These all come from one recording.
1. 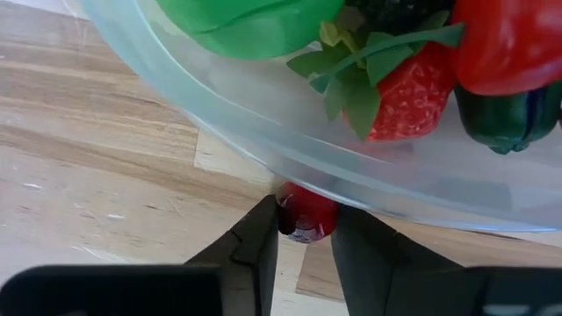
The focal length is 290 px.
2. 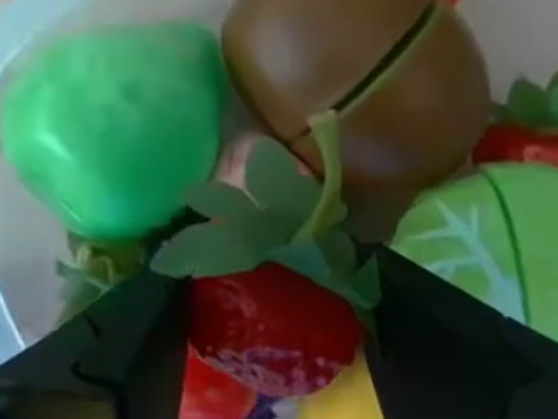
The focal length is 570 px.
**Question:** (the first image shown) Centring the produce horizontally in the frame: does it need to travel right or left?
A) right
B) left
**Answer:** B)

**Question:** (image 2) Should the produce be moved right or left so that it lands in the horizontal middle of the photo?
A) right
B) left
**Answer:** A)

